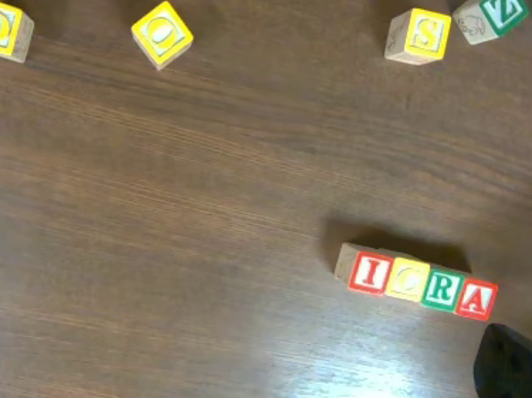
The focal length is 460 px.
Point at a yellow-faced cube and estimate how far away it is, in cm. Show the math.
Position in the image: (161, 34)
Endpoints: (146, 14), (178, 56)
Apparent size = √((178 − 146)² + (56 − 14)²) = 53 px
Real size ≈ 3.4 cm
Depth = focal length × real size / apparent size = 460 × 3.4 / 53 = 29.5 cm
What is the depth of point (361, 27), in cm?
35.0
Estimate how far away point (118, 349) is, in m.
0.358
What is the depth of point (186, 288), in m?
0.358
